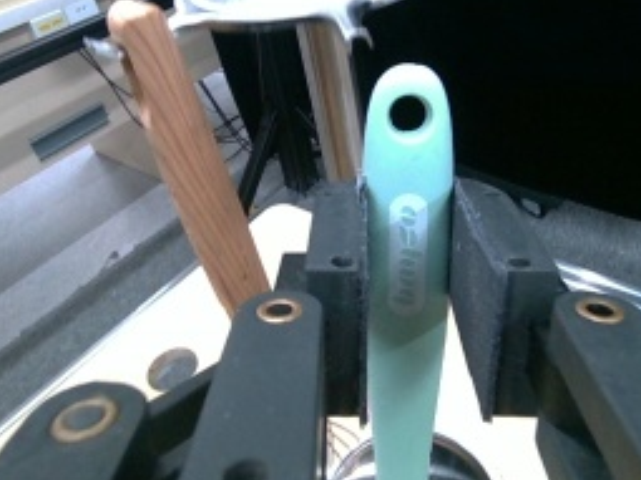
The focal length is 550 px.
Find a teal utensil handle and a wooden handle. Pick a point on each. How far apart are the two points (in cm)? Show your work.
Teal utensil handle: at (421, 199), depth ≈ 10.5 cm
Wooden handle: at (189, 162), depth ≈ 15.4 cm
Offset across the image ≈ 6.0 cm
Depth offset = 15.4 - 10.5 = 4.9 cm
Distance = sqrt(offset across the image^2 + depth offset^2) = sqrt(6.0^2 + 4.9^2) = 7.7 cm
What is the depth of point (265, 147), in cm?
148.9
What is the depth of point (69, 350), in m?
1.310
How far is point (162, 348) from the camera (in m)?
0.545
